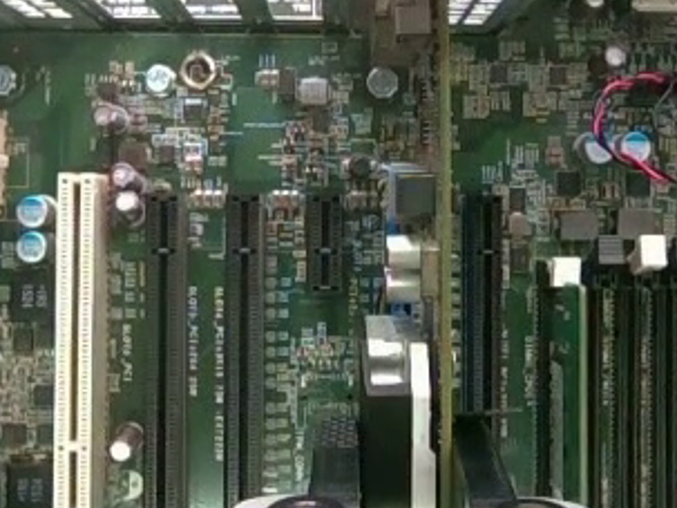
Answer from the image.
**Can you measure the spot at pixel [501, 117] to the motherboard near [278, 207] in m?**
around 0.06 m

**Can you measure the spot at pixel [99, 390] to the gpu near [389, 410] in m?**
around 0.11 m

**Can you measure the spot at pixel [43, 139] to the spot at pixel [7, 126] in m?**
around 0.01 m

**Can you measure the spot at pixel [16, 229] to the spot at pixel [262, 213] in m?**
around 0.06 m

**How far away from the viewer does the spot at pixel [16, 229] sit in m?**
around 0.23 m

